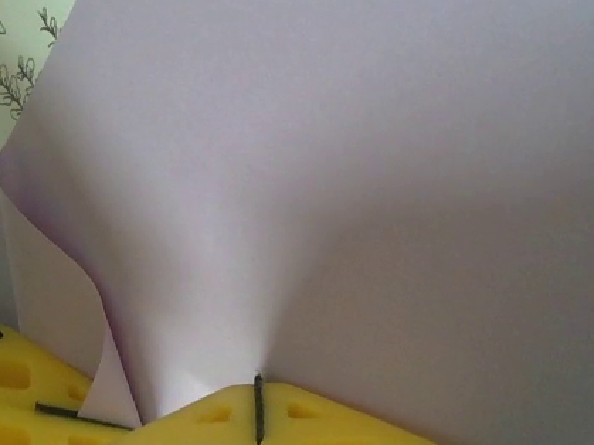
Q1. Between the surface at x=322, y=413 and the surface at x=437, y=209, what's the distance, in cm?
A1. 3.3 cm

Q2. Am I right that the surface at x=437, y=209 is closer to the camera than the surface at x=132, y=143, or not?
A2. Yes

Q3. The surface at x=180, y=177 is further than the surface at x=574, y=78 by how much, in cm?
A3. 2.9 cm

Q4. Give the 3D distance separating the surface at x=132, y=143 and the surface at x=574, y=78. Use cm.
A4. 6.7 cm

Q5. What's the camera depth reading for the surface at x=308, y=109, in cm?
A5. 7.7 cm

